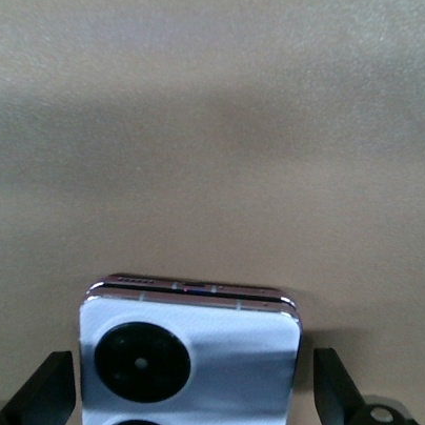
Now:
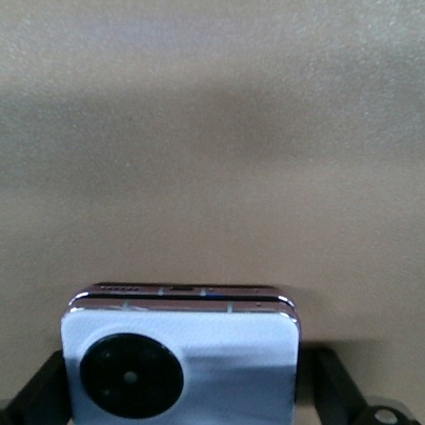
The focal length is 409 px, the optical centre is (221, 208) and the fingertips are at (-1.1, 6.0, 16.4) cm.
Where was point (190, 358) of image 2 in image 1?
[198, 348]
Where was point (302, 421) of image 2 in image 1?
[297, 405]
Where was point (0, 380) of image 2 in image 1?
[17, 370]
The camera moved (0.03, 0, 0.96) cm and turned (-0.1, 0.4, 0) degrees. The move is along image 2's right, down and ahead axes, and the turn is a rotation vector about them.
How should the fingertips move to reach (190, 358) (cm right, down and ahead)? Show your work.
Same point in image 1: (198, 348)
Lens distortion: small
Without the rotation = (198, 348) rotated by (0.1, -0.4, 0) degrees = (195, 347)
Disparity in y = 347 - 358 = -11 px
Pixels from centre = 347 - 208 = 139 px
Depth = (focal length × move down - pixels from centre × move ahead) / disparity = (409 × 0 - 139 × 0.96) / (-11) = (0 - 133.44) / (-11) = -133.44 / (-11) = 12.1 cm
Right of the camera = (x - centre x) × depth / focal length = (190 - 221) × 12.1 / 409 = -0.9 cm
Down from the camera = (y - centre y) × depth / focal length = (358 - 208) × 12.1 / 409 = 4.4 cm
From the fingertips = (right, down, depth) - fingertips = (-0.9, 4.4, 12.1) - (-1.1, 6.0, 16.4) = (0.2, -1.6, -4.3) cm
Would closing now pinch that exact spot? no
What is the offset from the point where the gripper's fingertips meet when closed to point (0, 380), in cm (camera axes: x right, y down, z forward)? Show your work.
Same point in image 1: (17, 370)
Lens distortion: small
Without the rotation = (17, 370) rotated by (0.1, -0.4, 0) degrees = (14, 370)
Disparity in x = 14 - 0 = 14 px
Pixels from centre = 14 - 221 = -207 px
Depth = (focal length × move right - pixels from centre × move ahead) / disparity = (409 × 0.03 - (-207) × 0.96) / 14 = (12.27 - (-198.72)) / 14 = 210.99 / 14 = 15.1 cm
Right of the camera = (x - centre x) × depth / focal length = (0 - 221) × 15.1 / 409 = -8.2 cm
Down from the camera = (y - centre y) × depth / focal length = (380 - 208) × 15.1 / 409 = 6.4 cm
From the fingertips = (right, down, depth) - fingertips = (-8.2, 6.4, 15.1) - (-1.1, 6.0, 16.4) = (-7.1, 0.4, -1.3) cm
Would closing now pinch that exact spot? no
